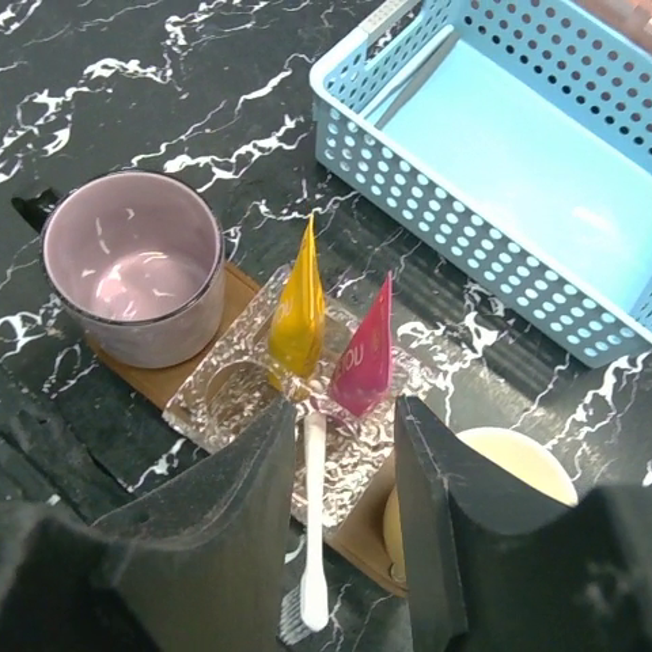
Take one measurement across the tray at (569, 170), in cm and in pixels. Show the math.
Real size: about 21.8 cm
Edge pixels: (457, 265), (619, 34)
Size in pixels = sqrt((619 - 457)^2 + (265 - 34)^2) = 282 px
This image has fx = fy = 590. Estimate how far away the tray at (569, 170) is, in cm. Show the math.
Depth = focal length * real size / size in pixels = 590 * 21.8 / 282 = 45.6 cm
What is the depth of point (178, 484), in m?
0.091
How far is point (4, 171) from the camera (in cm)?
42.1
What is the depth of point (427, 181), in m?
0.385
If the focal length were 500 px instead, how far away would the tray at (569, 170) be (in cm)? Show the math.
Depth = focal length * real size / size in pixels = 500 * 21.8 / 282 = 38.7 cm
